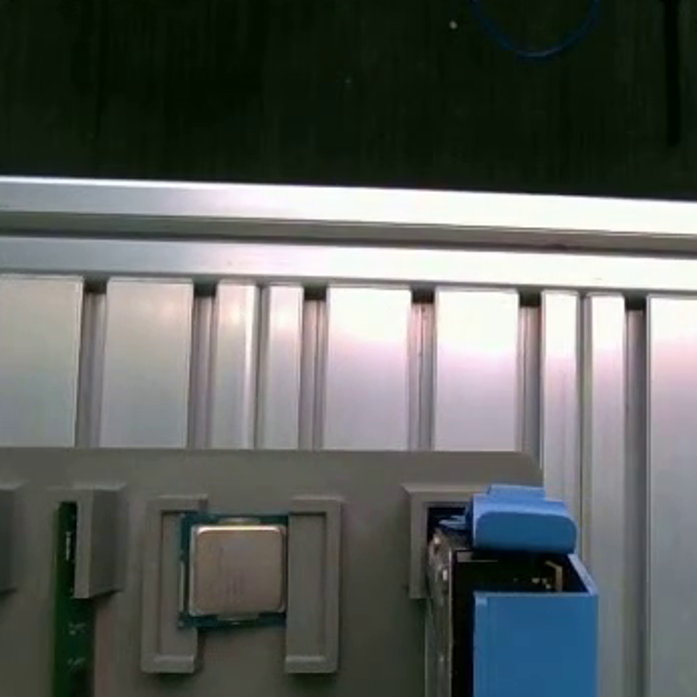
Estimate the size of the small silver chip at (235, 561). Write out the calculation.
Actual size: about 3.2 cm
Edges: (235, 522), (235, 619)
Size in pixels = 619 - 522 = 97 px
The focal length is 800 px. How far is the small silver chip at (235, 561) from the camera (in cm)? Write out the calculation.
Distance from the camera = focal length * actual size / size in pixels = 800 * 3.2 / 97 = 26.4 cm
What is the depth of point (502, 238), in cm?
29.7
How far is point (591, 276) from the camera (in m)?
0.298
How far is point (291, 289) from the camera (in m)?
0.292
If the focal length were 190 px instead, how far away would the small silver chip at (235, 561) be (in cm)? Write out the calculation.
Distance from the camera = focal length * actual size / size in pixels = 190 * 3.2 / 97 = 6.3 cm
